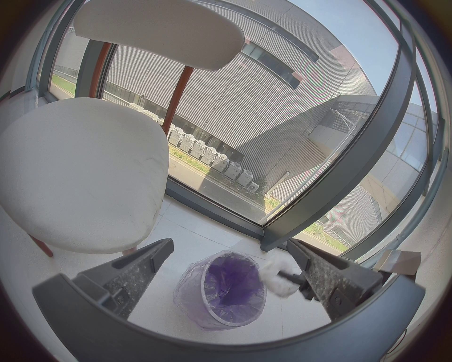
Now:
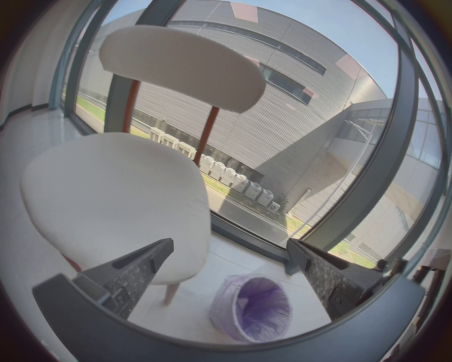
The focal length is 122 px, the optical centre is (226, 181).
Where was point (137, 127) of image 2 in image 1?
[113, 102]
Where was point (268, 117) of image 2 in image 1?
[253, 96]
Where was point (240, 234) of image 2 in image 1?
[219, 214]
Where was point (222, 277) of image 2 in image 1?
[201, 255]
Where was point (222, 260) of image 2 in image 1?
[201, 238]
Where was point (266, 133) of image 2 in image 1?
[250, 113]
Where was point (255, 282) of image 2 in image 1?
[231, 259]
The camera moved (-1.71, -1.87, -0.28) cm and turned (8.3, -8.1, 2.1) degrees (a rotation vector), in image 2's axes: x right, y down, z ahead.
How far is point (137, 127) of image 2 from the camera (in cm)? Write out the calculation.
Match in image 1: (113, 102)
Lens distortion: too large to triangulate
Estimated depth ≈ 67.3 cm
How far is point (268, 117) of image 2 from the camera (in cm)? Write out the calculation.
Match in image 1: (253, 96)
Lens distortion: too large to triangulate
Estimated depth ≈ 49.7 cm
